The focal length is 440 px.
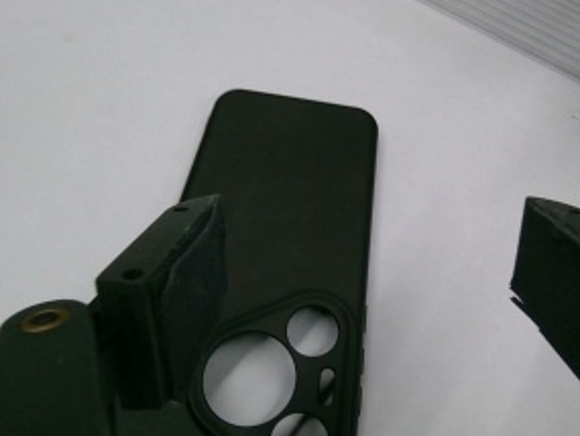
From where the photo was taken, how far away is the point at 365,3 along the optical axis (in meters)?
0.277

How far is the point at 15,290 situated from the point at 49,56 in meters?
0.129

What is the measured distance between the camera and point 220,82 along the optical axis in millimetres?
234

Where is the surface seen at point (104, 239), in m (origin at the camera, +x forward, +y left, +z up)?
(0.183, 0.072, -0.009)

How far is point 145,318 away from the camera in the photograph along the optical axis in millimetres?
72

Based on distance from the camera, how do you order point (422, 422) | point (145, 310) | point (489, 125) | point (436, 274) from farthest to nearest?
point (489, 125), point (436, 274), point (422, 422), point (145, 310)

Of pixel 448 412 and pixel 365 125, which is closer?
pixel 448 412

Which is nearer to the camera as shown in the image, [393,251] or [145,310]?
[145,310]

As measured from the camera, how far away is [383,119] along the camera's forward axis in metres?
0.223

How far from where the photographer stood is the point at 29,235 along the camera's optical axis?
18.4 cm

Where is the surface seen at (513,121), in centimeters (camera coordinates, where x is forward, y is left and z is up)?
(22.6, -12.1, 5.2)

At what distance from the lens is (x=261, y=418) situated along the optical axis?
0.148 metres

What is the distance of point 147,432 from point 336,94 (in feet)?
0.569

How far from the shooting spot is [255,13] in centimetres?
26.7

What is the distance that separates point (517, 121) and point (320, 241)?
0.450 ft

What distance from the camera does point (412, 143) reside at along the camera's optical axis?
0.215m

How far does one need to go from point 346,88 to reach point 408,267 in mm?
107

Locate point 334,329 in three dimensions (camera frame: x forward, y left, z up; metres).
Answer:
(0.163, -0.017, -0.041)

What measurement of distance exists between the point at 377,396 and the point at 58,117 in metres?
0.187

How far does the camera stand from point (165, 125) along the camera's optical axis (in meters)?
0.217

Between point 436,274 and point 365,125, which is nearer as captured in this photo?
point 436,274

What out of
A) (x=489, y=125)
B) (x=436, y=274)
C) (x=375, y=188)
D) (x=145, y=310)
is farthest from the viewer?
(x=489, y=125)

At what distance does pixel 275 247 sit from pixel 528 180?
0.425ft
